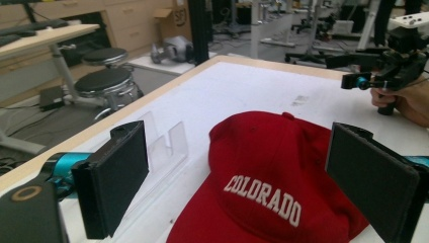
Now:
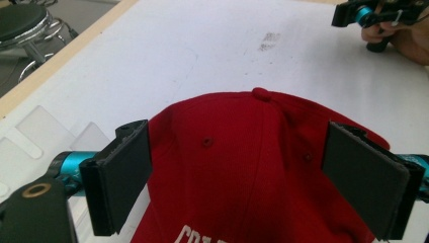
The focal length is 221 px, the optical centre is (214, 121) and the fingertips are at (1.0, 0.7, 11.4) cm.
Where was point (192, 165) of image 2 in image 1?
[242, 140]
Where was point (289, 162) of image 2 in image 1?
[305, 162]
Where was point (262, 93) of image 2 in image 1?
[288, 115]
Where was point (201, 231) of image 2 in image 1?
[245, 174]
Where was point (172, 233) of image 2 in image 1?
[223, 183]
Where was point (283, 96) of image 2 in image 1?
[303, 121]
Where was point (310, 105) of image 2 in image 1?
[321, 129]
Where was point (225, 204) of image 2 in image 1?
[260, 158]
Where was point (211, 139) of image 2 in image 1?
[256, 128]
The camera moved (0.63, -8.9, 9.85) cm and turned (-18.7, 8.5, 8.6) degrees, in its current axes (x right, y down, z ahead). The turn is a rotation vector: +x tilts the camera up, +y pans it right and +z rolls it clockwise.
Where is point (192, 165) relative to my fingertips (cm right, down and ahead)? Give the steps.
Same point in image 1: (242, 140)
Lens distortion: small
With the camera's turn undone = (242, 140) rotated by (18.7, -8.5, -8.6) degrees = (206, 65)
Shift in y = 65 − 165 = -100 px
Pixels from centre = 65 − 121 = -56 px
Depth = (focal length × move down − pixels from centre × move ahead) / shift = (221 × (-8.9) − (-56) × 9.85) / (-100) = (-1966.9 − (-551.6)) / (-100) = -1415.3 / (-100) = 14.2 cm
Right of the camera = (x − centre x) × depth / focal length = (192 − 214) × 14.2 / 221 = -1.4 cm
Down from the camera = (y − centre y) × depth / focal length = (165 − 121) × 14.2 / 221 = 2.8 cm
From the fingertips = (right, down, depth) − fingertips = (-1.4, 2.8, 14.2) − (1.0, 0.7, 11.4) = (-2.4, 2.1, 2.8) cm
Between the fingers? no
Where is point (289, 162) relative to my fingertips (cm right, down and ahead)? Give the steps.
Same point in image 1: (305, 162)
Lens distortion: small
With the camera's turn undone = (305, 162) rotated by (18.7, -8.5, -8.6) degrees = (268, 78)
Shift in y = 78 − 162 = -84 px
Pixels from centre = 78 − 121 = -43 px
Depth = (focal length × move down − pixels from centre × move ahead) / shift = (221 × (-8.9) − (-43) × 9.85) / (-84) = (-1966.9 − (-423.55)) / (-84) = -1543.35 / (-84) = 18.4 cm
Right of the camera = (x − centre x) × depth / focal length = (289 − 214) × 18.4 / 221 = 6.2 cm
Down from the camera = (y − centre y) × depth / focal length = (162 − 121) × 18.4 / 221 = 3.4 cm
From the fingertips = (right, down, depth) − fingertips = (6.2, 3.4, 18.4) − (1.0, 0.7, 11.4) = (5.2, 2.7, 7.0) cm
Between the fingers? no
